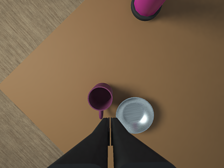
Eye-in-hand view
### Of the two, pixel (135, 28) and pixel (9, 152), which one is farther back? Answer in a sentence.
Depth comparison of pixel (135, 28) and pixel (9, 152): the farther is pixel (9, 152).

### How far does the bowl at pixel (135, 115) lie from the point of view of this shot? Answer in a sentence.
The distance between the lens and the bowl at pixel (135, 115) is 0.462 m.

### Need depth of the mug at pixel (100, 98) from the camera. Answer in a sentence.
The mug at pixel (100, 98) has a depth from the camera of 0.456 m.

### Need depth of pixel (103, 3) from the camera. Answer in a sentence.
The distance between the lens and pixel (103, 3) is 0.421 m.

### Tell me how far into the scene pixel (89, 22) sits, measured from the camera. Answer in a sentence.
In this image, the depth of pixel (89, 22) is roughly 0.429 m.

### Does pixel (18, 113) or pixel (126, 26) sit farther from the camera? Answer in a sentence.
As for pixel (18, 113) and pixel (126, 26), the farther away is pixel (18, 113).

